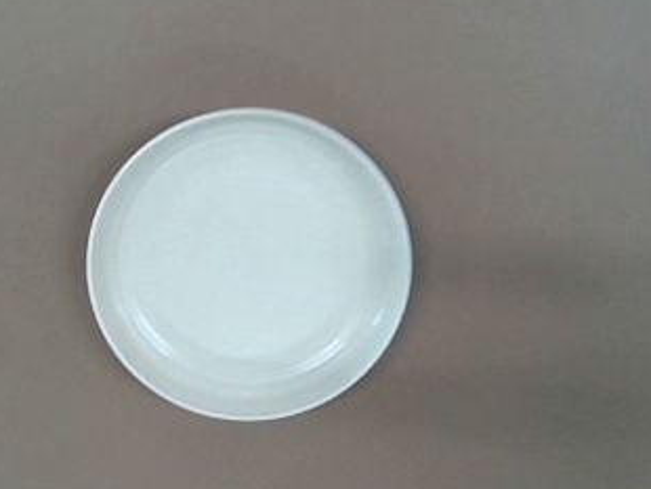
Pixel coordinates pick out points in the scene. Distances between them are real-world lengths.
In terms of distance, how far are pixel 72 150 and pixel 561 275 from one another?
32.0 centimetres

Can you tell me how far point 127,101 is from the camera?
489 mm

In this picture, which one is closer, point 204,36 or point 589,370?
point 204,36

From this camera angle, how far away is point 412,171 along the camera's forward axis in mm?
513

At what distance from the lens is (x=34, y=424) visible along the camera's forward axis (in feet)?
1.745

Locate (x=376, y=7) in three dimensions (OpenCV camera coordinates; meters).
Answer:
(0.029, -0.140, 0.489)

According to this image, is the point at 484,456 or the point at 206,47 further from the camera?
the point at 484,456

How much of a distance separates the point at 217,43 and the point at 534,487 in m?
0.366

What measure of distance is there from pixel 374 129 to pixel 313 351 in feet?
0.481

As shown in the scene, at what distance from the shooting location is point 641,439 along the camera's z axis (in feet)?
1.856

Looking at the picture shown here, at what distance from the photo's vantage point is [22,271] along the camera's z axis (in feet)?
1.666

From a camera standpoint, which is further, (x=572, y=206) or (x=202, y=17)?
(x=572, y=206)

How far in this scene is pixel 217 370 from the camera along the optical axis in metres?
0.525

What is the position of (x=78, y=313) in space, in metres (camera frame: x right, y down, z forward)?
(-0.161, 0.045, 0.517)

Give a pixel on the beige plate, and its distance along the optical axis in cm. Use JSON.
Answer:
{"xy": [246, 263], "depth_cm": 51.2}

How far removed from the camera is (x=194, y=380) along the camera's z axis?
0.522m

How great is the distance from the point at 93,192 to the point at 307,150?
0.136m

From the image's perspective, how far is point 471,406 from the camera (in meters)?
0.551
